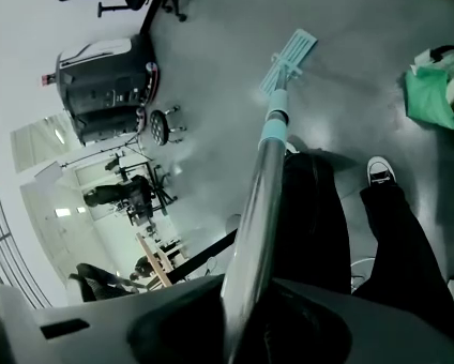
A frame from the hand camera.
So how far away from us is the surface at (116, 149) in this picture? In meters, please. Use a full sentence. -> The distance from the camera to the surface at (116, 149) is 2.46m.
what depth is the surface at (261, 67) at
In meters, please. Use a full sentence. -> In camera coordinates, the surface at (261, 67) has a depth of 0.74m.
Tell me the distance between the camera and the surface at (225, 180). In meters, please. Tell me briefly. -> From the lens, the surface at (225, 180) is about 1.28m away.
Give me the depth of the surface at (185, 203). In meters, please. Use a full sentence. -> Relative to the camera, the surface at (185, 203) sits at a depth of 2.14m.
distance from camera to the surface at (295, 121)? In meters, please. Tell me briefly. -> The surface at (295, 121) lies at roughly 0.72m from the camera.
